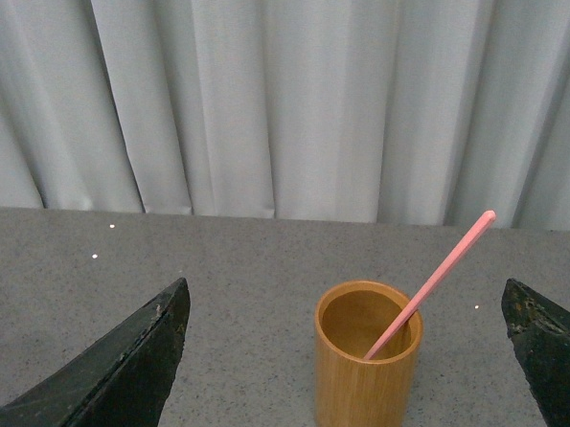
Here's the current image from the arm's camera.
Determine the axial distance between the fingertips and the holder at pixel [367, 362].
Answer: 97 mm.
In the photo, does the holder at pixel [367, 362] appear to the left of the hand? Return a boolean.
Answer: False
What vertical correction in the tool frame aligns the tool tip with the holder at pixel [367, 362]?
Answer: 157 mm down.
